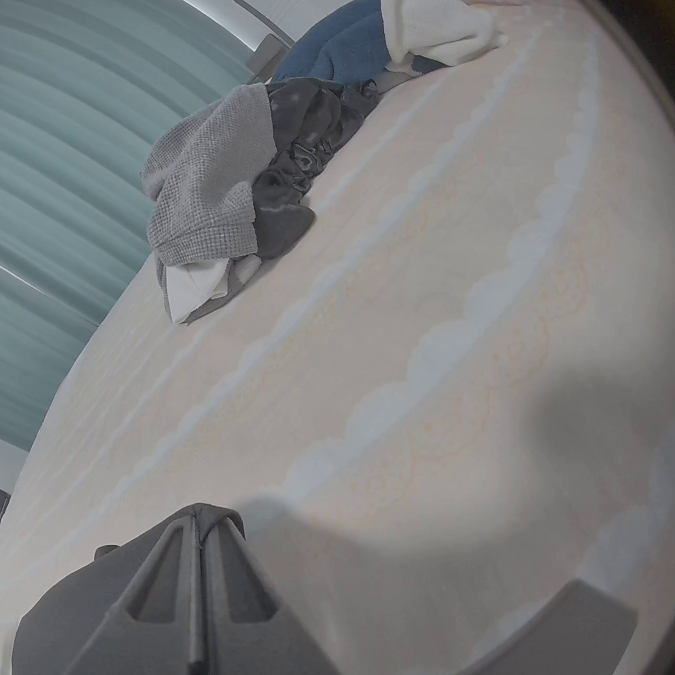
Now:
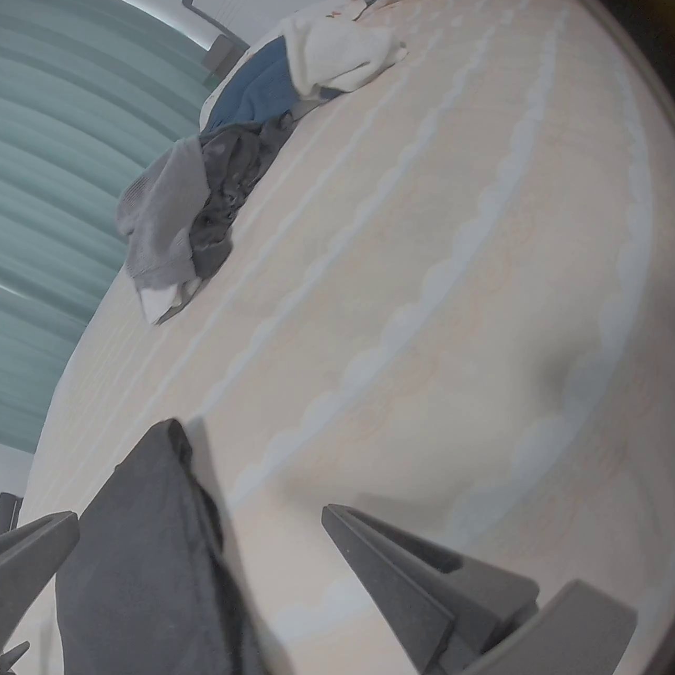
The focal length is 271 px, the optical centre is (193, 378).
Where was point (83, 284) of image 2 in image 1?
[102, 283]
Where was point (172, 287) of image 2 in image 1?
[219, 265]
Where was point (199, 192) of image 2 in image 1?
[264, 145]
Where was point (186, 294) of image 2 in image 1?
[236, 281]
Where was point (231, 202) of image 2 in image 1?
[305, 166]
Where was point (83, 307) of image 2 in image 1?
[99, 307]
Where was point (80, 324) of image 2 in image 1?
[93, 324]
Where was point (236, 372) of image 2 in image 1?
[375, 428]
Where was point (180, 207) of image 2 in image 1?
[240, 154]
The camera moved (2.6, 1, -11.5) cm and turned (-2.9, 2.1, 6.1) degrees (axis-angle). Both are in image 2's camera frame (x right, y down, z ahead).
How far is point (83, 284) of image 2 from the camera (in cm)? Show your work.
In image 1: (102, 283)
Lens distortion: too large to triangulate
Depth by eye ~ 151.4 cm
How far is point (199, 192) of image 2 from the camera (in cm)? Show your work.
In image 1: (264, 145)
Lens distortion: too large to triangulate
Depth by eye ~ 29.3 cm
